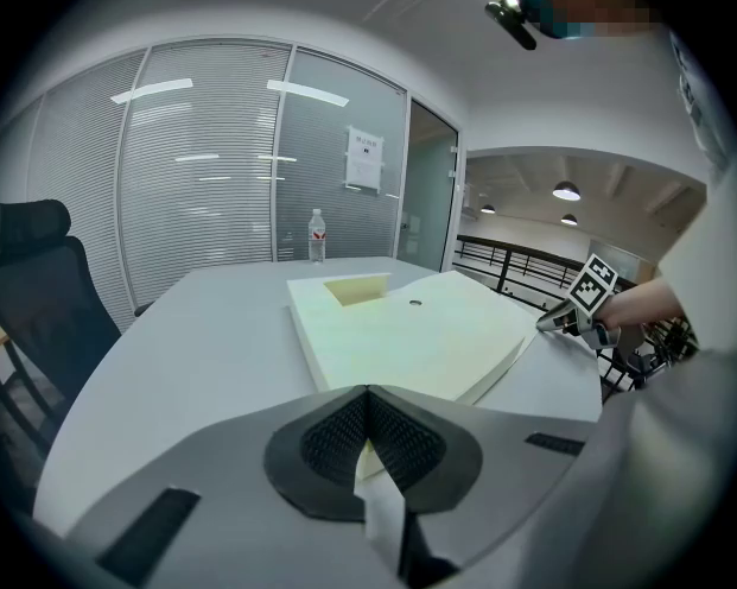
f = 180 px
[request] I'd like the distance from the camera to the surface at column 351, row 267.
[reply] Approximately 71.8 centimeters
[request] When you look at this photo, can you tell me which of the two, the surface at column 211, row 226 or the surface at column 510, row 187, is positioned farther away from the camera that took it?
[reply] The surface at column 510, row 187
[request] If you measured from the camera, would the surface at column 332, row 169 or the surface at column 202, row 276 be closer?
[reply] The surface at column 202, row 276
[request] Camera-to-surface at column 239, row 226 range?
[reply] Approximately 94.9 centimeters
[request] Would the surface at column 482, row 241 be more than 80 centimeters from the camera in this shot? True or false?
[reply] True
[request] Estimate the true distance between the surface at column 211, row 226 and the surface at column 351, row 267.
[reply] Approximately 95.8 centimeters
